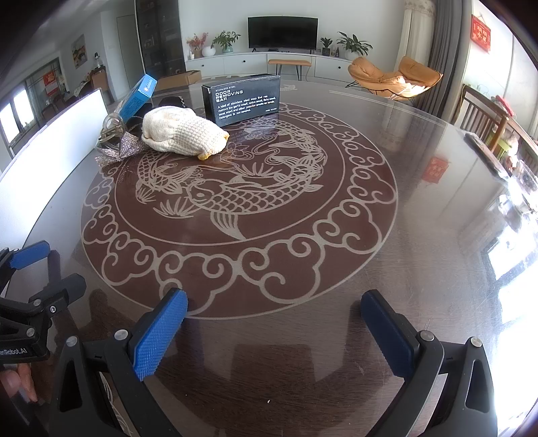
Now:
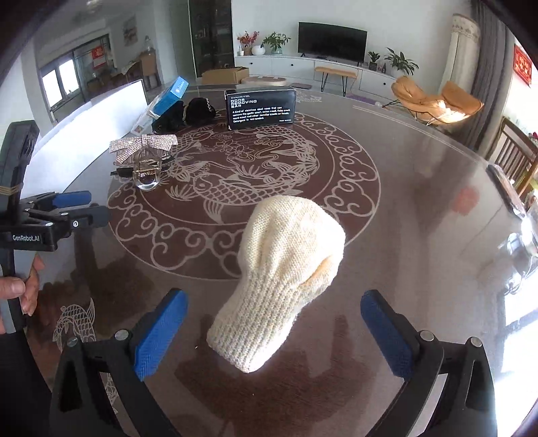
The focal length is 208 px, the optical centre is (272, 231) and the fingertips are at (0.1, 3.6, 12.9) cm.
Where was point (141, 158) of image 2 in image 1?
[113, 175]
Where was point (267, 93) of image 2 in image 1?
[252, 82]
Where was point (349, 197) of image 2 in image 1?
[369, 185]
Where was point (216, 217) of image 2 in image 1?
[233, 232]
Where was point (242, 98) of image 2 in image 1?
[228, 89]
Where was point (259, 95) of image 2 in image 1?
[245, 85]
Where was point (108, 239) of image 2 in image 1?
[94, 283]
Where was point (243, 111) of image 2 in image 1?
[229, 105]
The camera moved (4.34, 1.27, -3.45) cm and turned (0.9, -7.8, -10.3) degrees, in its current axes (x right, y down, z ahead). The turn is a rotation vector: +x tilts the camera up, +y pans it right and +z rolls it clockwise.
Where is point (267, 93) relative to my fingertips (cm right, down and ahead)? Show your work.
Match in image 1: (252, 82)
Lens distortion: noticeable, but triangulation still works here
With the camera's turn undone = (252, 82) rotated by (-0.9, 7.8, 10.3) degrees = (307, 88)
Parallax in x = 307 - 267 = 40 px
Pixels from centre = 307 - 272 = 35 px
Depth = (focal length × move right - pixels from centre × move ahead) / parallax = (208 × 4.34 - 35 × (-3.45)) / 40 = (902.72 - (-120.75)) / 40 = 1023.47 / 40 = 25.6 cm
Right of the camera ≈ -0.7 cm
Down from the camera ≈ -20.3 cm
From the fingertips = (right, down, depth) - fingertips = (-0.7, -20.3, 25.6) - (0.1, 3.6, 12.9) = (-0.8, -23.9, 12.7) cm
Would closing now pinch that exact spot? no
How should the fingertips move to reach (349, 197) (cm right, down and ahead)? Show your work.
Match in image 1: (369, 185)
Lens distortion: too large to triangulate
Depth ≈ 19.9 cm
Right of the camera ≈ 7.8 cm
Down from the camera ≈ -3.5 cm
From the fingertips = (right, down, depth) - fingertips = (7.8, -3.5, 19.9) - (0.1, 3.6, 12.9) = (7.7, -7.1, 7.0) cm
Would closing now pinch that exact spot? no
